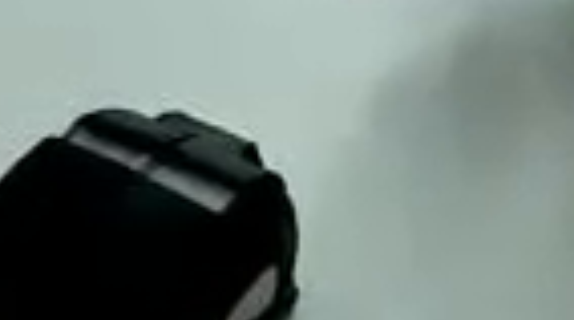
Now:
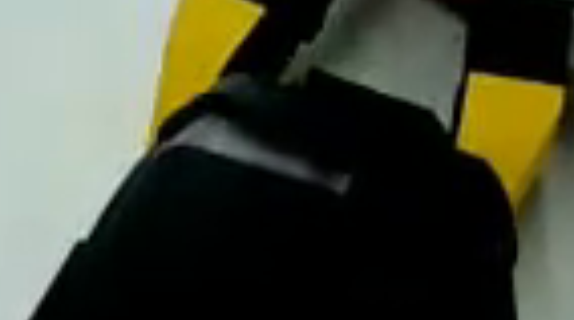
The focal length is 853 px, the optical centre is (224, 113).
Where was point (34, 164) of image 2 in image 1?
hidden
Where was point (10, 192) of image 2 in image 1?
hidden
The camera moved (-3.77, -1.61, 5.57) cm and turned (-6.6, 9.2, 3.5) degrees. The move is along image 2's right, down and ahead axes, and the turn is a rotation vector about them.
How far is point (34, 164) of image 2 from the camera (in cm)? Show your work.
Same point in image 1: hidden, so can't triangulate
Estimated depth ≈ 18.6 cm
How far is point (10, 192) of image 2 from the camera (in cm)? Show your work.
Same point in image 1: hidden, so can't triangulate
Estimated depth ≈ 17.9 cm
